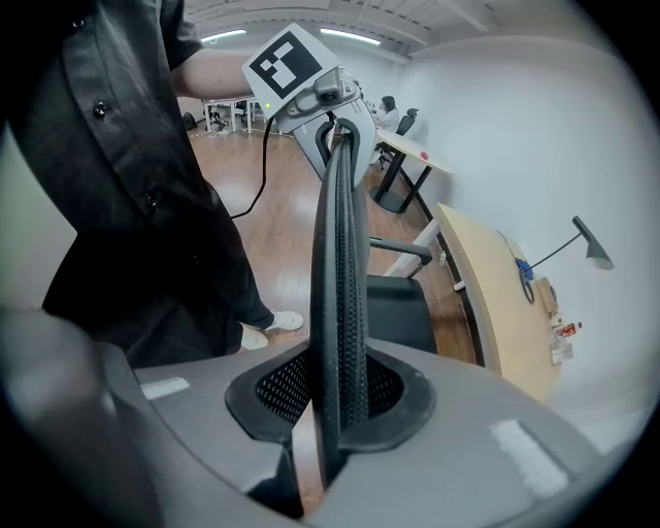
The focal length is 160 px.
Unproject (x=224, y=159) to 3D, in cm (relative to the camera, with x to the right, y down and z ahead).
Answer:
(-166.1, -153.0, 183.0)

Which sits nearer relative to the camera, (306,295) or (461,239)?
(461,239)

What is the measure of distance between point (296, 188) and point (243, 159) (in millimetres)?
1151

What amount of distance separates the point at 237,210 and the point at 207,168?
119.6cm

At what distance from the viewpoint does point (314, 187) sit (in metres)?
1.765

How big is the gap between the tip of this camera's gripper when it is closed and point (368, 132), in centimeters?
20.7

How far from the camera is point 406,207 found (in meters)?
1.946

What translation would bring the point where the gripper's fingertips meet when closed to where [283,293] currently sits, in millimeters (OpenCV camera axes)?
(-344, 181, 933)

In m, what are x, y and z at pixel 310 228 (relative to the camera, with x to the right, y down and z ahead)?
(-0.206, -0.287, 1.391)

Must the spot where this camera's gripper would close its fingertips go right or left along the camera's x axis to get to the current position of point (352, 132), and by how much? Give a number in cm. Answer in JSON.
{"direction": "right", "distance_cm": 2.9}

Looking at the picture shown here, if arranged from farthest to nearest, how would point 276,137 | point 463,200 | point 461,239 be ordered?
point 276,137 → point 463,200 → point 461,239

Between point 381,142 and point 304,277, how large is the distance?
112.42 inches

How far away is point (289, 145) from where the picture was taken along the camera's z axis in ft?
7.879

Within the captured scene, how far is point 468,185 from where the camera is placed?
1319 millimetres

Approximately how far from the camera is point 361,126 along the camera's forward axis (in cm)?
14.2

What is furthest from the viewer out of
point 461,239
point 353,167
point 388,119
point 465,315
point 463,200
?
point 388,119

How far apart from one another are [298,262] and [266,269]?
0.810 feet

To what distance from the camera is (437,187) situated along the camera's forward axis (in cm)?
180.7

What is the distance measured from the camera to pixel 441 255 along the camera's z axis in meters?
1.587

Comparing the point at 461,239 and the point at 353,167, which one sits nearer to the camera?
the point at 353,167

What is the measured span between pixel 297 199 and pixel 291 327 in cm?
126.3

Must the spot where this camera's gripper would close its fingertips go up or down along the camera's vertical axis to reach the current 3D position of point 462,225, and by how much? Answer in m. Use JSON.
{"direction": "up", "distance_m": 0.215}

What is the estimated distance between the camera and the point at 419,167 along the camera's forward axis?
2192mm

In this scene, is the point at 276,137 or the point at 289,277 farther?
the point at 276,137

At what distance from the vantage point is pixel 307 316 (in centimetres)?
100.2

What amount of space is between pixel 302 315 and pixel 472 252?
99.6 centimetres

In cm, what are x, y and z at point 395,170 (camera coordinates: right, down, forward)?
(74.8, -107.9, 165.7)
